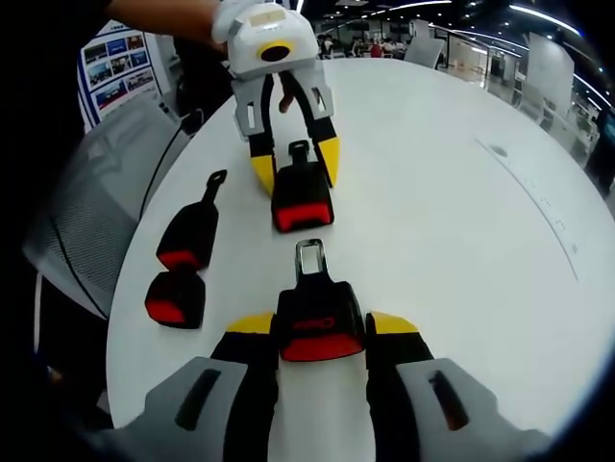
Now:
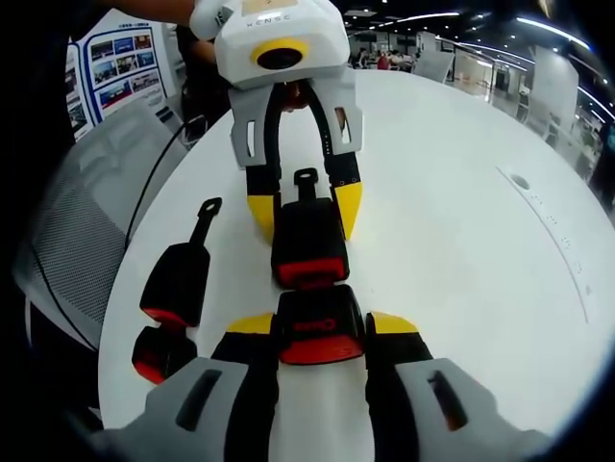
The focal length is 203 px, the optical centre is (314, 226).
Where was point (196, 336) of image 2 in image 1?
[205, 276]
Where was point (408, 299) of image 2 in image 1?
[387, 234]
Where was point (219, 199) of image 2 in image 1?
[225, 171]
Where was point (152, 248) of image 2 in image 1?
[164, 217]
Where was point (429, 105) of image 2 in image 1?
[416, 88]
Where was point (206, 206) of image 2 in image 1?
[213, 177]
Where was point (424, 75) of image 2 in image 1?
[415, 62]
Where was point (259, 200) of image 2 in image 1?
[261, 160]
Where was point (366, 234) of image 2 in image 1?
[350, 187]
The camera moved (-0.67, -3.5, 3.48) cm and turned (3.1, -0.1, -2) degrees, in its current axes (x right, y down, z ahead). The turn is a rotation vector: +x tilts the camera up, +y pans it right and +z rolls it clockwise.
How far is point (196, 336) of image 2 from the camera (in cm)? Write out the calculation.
In image 1: (205, 276)
Lens distortion: too large to triangulate
Depth by eye: about 12.4 cm
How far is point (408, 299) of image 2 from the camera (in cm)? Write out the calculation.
In image 1: (387, 234)
Lens distortion: too large to triangulate
Depth by eye: about 12.9 cm
